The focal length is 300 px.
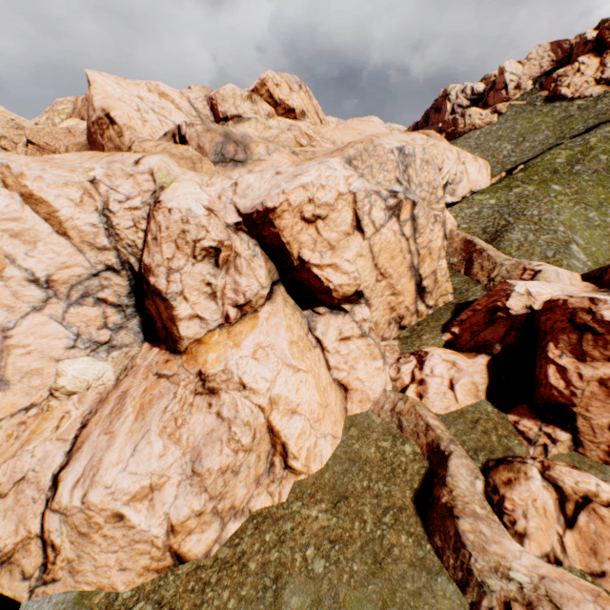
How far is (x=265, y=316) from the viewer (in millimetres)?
20688

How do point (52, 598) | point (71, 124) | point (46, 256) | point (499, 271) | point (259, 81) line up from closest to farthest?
point (52, 598)
point (46, 256)
point (499, 271)
point (259, 81)
point (71, 124)

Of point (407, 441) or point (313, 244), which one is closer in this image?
point (407, 441)

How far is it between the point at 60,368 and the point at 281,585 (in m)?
18.5

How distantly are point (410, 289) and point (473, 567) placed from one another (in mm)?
18158

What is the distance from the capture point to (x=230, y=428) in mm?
16250

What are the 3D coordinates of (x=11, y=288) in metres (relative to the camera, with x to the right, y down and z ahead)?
(-19.82, -1.13, 20.62)

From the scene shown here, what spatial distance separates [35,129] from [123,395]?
3263 inches

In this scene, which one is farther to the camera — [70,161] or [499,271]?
[499,271]

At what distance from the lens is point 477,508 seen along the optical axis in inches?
551

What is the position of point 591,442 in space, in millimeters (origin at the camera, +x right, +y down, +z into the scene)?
(14754, 7094, 15711)

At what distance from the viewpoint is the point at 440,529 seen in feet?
44.6

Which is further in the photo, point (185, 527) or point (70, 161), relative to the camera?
point (70, 161)

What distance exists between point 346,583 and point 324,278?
15.7m

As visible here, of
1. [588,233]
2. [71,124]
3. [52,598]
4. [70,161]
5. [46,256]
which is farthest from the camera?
[71,124]

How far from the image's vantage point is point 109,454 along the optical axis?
15961 millimetres

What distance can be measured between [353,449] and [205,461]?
8.55m

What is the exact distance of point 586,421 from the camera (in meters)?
15.9

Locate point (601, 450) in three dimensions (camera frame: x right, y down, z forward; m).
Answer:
(15.03, 7.36, 15.44)

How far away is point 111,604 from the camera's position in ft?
44.6

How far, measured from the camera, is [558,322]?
61.3ft

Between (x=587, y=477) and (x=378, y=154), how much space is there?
75.2 feet

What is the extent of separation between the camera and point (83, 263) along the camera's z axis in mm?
22219
